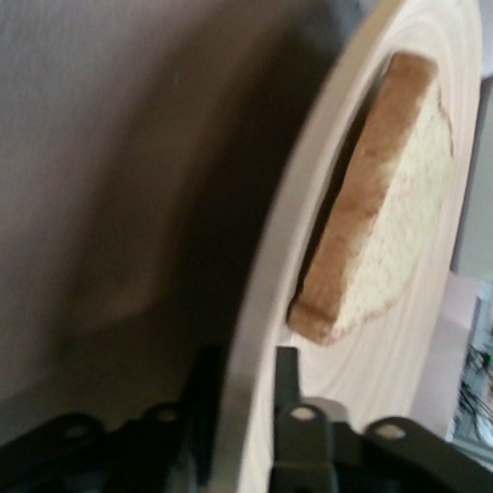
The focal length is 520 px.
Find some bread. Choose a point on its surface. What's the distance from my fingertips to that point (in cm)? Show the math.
Where the fingertips would meet: pixel (248, 396), depth ≈ 16.4 cm
Bread: pixel (381, 219), depth ≈ 17.8 cm
Ahead = object depth − fingertip depth = 17.8 − 16.4 = 1.4 cm
Right of the fingertips ≈ 4.5 cm
Down from the fingertips ≈ -5.6 cm
Distance = √(ahead² + right² + down²) = √(1.4² + 4.5² + (-5.6)²) = 7.3 cm
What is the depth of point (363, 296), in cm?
18.8
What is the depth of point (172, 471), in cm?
9.3
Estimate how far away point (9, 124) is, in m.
0.106
